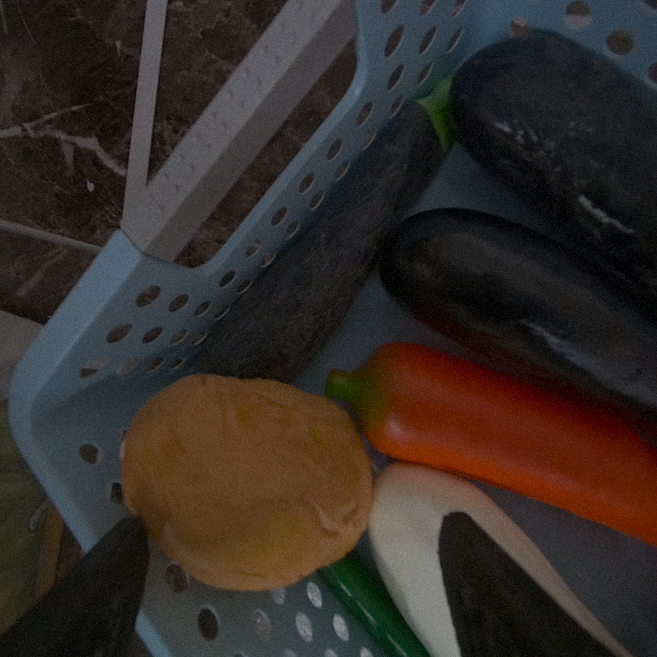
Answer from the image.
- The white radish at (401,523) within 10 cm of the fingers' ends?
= yes
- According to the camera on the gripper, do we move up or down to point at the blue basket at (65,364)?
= up
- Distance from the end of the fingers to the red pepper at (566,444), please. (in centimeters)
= 9.7
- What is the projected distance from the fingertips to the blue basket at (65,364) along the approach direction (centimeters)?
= 2.9
